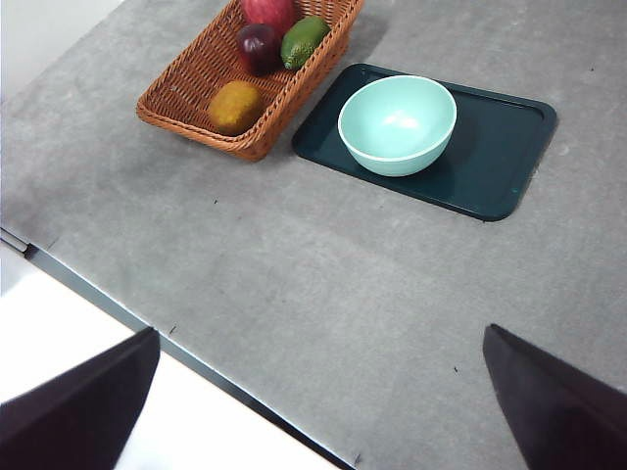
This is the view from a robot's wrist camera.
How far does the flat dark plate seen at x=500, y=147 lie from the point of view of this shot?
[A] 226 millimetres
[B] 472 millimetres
B
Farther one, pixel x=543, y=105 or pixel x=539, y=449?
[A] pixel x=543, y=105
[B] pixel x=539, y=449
A
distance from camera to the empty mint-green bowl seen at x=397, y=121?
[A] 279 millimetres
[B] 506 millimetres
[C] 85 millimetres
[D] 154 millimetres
B
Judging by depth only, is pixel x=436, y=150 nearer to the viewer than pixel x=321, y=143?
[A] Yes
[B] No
A
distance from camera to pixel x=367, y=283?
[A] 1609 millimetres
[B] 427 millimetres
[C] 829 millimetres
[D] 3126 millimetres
B
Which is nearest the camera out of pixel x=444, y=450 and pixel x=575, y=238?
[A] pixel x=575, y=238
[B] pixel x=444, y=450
B
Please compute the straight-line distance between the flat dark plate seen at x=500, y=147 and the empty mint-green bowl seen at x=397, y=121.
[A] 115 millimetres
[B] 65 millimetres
A
